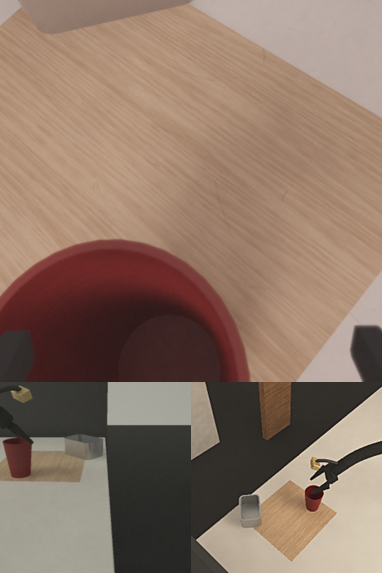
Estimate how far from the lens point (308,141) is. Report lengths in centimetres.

Approximately 24.0 cm.

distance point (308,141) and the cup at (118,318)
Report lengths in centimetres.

Approximately 14.4 cm.

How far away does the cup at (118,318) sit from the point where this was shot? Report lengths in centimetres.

Approximately 18.8 cm.

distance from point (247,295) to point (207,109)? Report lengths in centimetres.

Approximately 11.5 cm.

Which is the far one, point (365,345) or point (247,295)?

Point (247,295).

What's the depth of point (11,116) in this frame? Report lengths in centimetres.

Approximately 27.6 cm.

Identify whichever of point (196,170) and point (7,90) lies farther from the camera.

Point (7,90).

